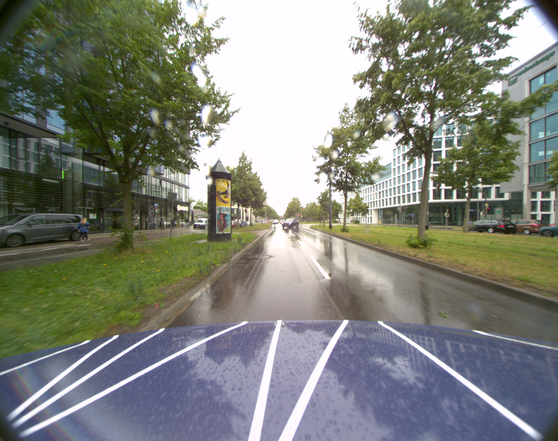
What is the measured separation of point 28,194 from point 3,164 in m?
2.56

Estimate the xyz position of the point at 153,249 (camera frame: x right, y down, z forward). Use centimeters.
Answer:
(-619, 132, 956)

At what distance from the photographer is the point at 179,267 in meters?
5.69

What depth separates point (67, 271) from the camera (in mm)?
5744

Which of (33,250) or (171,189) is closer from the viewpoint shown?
(33,250)

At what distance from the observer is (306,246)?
11406 mm

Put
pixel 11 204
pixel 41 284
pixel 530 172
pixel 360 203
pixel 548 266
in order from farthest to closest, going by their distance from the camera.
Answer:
pixel 360 203 → pixel 530 172 → pixel 11 204 → pixel 548 266 → pixel 41 284

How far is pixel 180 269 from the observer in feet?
18.3

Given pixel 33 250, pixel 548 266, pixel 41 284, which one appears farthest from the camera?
pixel 33 250

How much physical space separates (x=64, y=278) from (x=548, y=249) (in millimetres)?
18100

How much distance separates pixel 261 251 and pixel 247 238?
5158 mm

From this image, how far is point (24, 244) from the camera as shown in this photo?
10.9 m

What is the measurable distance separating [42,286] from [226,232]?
808cm

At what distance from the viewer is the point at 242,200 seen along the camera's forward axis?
26.7m

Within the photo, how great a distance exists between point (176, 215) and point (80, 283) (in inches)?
1344

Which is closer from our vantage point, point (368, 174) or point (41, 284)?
point (41, 284)

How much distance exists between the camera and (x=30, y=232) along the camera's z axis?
11242 mm

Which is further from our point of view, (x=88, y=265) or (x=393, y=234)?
(x=393, y=234)

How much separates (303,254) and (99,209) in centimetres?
2360

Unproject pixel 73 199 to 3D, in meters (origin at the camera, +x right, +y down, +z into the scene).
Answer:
(-20.33, -2.28, 19.26)

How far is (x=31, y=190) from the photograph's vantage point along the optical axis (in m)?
14.7

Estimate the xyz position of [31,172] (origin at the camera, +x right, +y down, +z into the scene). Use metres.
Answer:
(-19.57, -3.94, 15.41)

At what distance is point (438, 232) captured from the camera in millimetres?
19956
